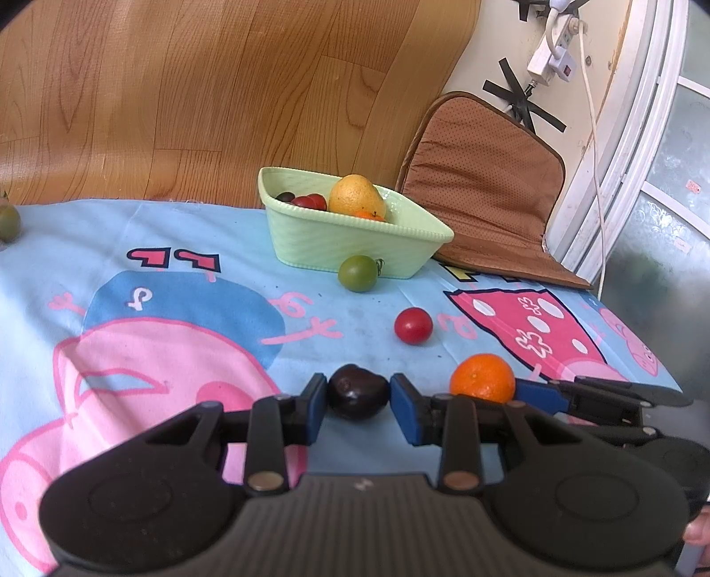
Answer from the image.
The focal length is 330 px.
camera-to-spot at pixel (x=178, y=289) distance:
7.6 in
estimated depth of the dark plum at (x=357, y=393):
5.6 in
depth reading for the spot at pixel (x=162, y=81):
10.0 in
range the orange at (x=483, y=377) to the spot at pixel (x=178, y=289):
7.6 in
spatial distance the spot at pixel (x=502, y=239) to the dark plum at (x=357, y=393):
18.8 in
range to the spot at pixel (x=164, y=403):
5.0 in
